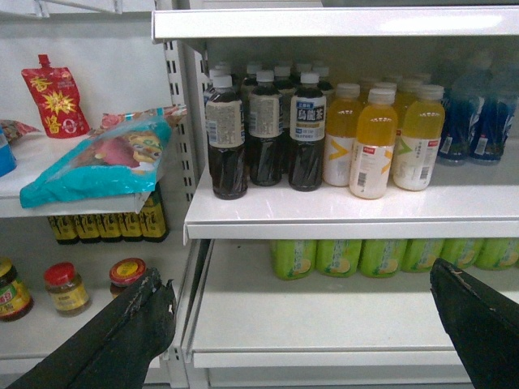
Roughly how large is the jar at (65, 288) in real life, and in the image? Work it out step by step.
Real span ≈ 11.6 cm
Edge pixels: (54, 265), (78, 313)
Span in pixels = √((78 - 54)² + (313 - 265)²) = 54 px
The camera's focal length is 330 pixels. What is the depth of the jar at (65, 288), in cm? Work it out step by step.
Depth = focal length × real span / span in pixels = 330 × 11.6 / 54 = 70.9 cm
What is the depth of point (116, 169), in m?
0.496
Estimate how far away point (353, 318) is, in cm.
68.3
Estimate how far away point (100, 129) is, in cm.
75.4
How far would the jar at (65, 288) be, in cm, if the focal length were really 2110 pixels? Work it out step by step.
Depth = focal length × real span / span in pixels = 2110 × 11.6 / 54 = 453.3 cm
